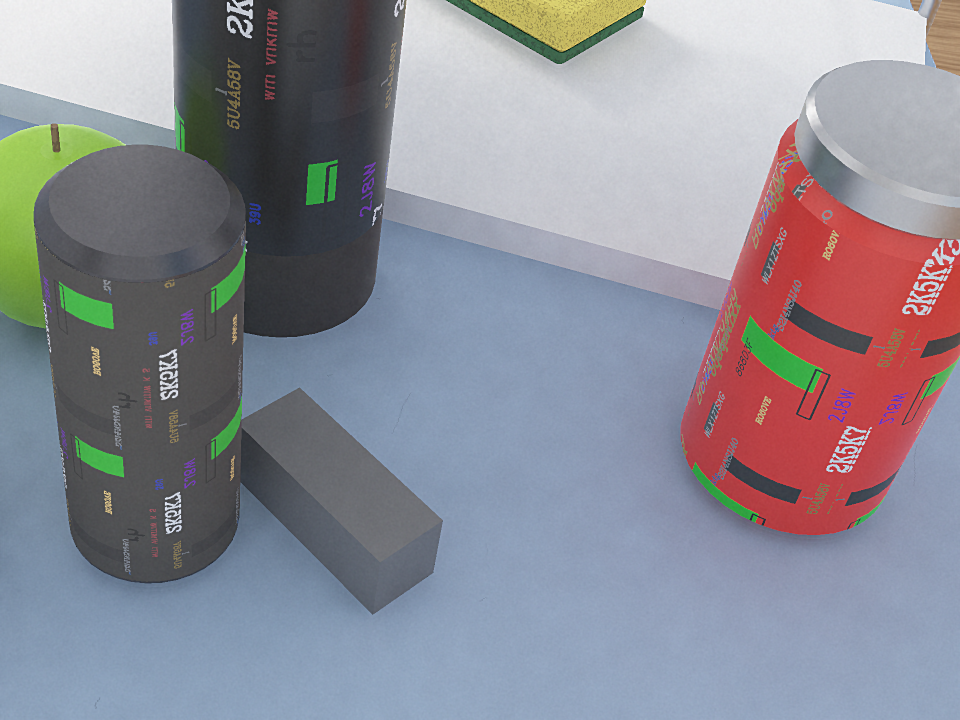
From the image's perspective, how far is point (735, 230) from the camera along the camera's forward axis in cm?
57.2

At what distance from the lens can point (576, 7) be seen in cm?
63.0

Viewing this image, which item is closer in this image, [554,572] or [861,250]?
[861,250]

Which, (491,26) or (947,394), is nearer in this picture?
(947,394)

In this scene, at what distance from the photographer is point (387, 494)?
1.427ft

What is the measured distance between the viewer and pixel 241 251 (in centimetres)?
36.2

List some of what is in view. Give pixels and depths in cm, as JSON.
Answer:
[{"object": "can", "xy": [146, 355], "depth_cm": 35.8}, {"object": "jar", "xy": [837, 305], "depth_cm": 40.6}]

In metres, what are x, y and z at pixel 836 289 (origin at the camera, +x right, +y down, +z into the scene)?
(0.103, -0.020, 0.403)

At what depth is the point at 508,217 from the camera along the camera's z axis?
1.829ft

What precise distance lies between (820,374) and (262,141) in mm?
192

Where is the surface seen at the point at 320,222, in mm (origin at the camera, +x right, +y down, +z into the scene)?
(-55, -47, 481)

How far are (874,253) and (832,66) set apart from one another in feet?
1.016

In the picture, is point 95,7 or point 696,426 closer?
point 696,426

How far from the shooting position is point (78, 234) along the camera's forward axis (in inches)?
13.47

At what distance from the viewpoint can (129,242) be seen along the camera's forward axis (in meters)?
0.343

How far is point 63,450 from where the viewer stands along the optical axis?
1.324 ft

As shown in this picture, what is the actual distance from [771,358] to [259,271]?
0.181 m

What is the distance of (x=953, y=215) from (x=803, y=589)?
0.146m
